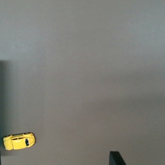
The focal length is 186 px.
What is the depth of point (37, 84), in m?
0.603
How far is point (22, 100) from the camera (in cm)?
61.4
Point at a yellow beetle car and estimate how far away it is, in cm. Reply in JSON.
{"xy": [19, 141], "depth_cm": 60.5}
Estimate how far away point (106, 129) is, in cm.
62.4
